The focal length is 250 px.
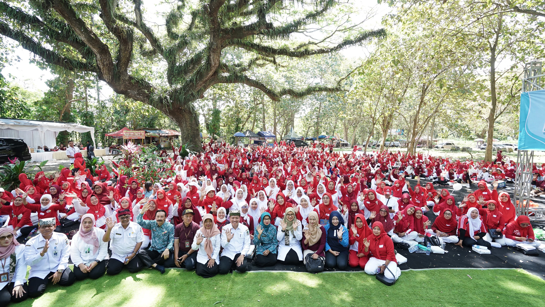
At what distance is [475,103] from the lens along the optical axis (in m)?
21.3

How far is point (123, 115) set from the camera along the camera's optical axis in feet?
92.1

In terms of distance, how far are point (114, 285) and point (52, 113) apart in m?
23.8

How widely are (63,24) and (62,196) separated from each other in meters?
7.66

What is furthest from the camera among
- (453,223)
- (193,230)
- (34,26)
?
(34,26)

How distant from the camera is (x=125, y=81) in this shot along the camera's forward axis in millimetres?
11336

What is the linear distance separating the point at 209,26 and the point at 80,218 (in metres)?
7.74

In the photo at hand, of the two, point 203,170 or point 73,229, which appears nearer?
point 73,229

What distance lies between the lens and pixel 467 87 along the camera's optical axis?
1436 cm

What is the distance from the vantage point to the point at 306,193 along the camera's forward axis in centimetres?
678

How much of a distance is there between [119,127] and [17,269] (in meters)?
28.8

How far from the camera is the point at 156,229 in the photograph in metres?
4.29

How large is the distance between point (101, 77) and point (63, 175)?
579 cm

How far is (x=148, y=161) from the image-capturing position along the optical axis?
24.8ft

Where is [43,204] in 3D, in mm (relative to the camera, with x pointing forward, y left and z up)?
(5445, 4964, -1111)

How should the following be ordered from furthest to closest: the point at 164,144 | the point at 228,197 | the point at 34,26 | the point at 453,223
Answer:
1. the point at 164,144
2. the point at 34,26
3. the point at 228,197
4. the point at 453,223

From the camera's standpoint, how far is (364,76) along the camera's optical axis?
10.5 metres

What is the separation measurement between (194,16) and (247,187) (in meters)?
8.38

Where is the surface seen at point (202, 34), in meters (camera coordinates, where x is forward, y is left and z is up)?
(10.80, 3.00, 5.14)

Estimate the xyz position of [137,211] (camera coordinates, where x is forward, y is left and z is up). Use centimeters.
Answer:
(524, 282, -121)

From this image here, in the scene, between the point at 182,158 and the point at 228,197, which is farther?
the point at 182,158

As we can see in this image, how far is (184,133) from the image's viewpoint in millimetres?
13820

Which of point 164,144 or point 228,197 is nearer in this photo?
point 228,197
